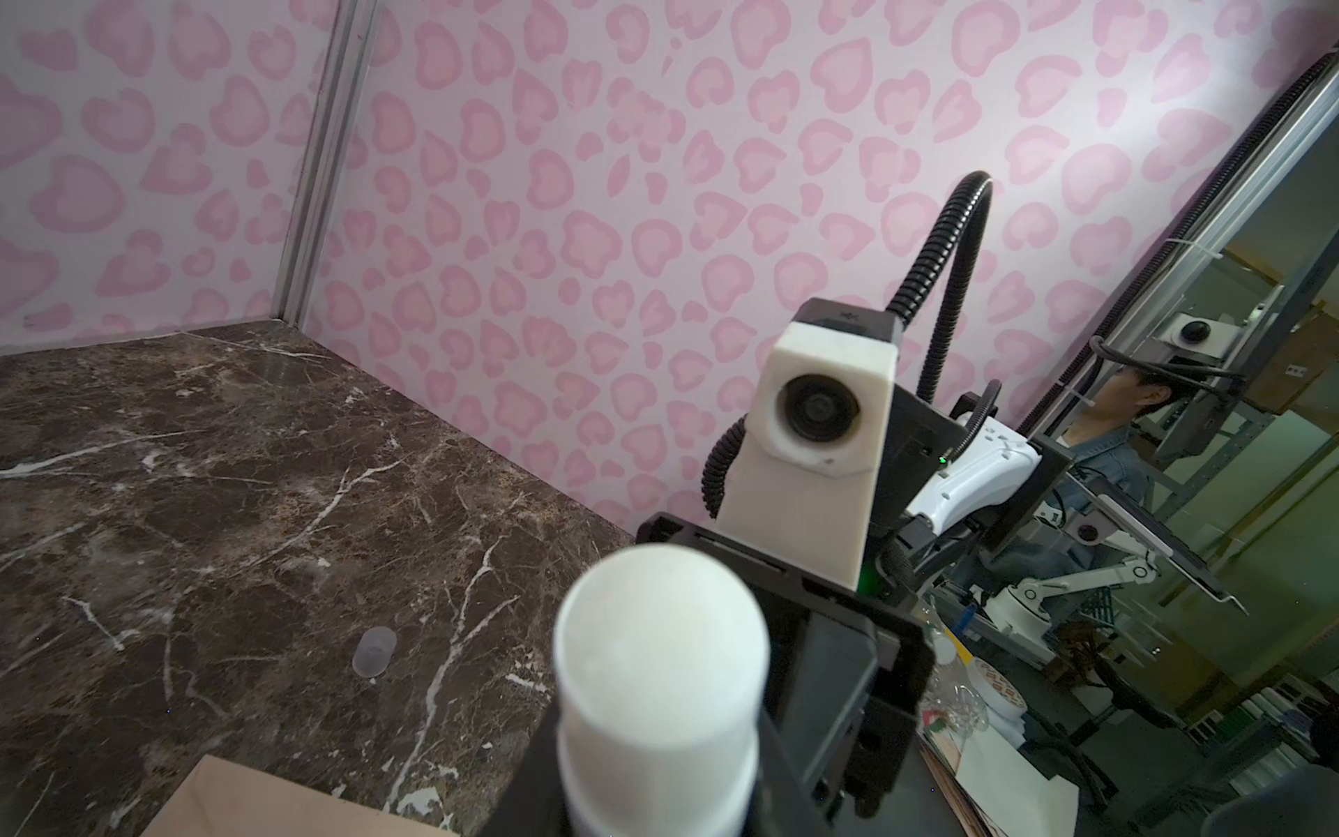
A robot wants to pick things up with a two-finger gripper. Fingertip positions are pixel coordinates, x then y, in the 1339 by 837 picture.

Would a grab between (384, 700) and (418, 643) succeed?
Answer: No

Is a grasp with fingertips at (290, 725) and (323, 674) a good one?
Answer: No

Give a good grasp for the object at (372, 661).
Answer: [[341, 649], [402, 663]]

